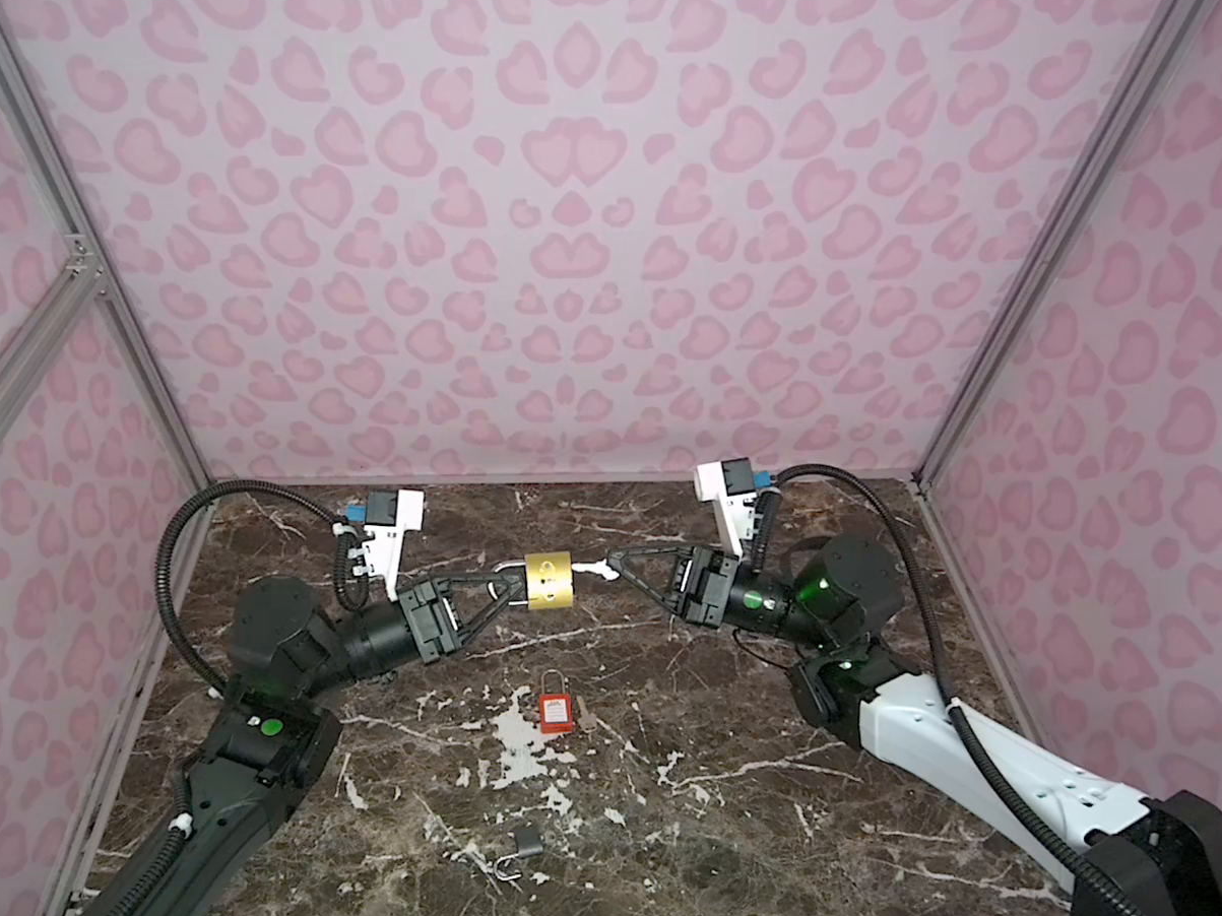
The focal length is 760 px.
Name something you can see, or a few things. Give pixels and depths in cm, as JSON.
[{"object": "red padlock", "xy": [559, 712], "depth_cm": 94.9}]
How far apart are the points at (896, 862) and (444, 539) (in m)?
0.72
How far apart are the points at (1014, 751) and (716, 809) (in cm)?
43.0
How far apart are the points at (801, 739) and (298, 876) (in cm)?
61.8
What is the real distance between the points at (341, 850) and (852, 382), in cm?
95.0
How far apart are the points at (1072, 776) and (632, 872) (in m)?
0.48
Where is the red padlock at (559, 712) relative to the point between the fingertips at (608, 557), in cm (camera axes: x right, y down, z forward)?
-3.3, 19.9, 27.2
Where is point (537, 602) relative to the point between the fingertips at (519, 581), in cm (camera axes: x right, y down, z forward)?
1.5, 1.8, -0.2
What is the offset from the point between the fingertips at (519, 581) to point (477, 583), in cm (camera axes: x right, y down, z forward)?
-3.4, 0.1, -1.8
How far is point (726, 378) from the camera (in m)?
1.13
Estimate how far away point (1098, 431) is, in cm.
91.8
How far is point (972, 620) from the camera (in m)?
1.07
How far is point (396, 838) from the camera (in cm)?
86.9
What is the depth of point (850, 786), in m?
0.90
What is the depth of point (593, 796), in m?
0.90
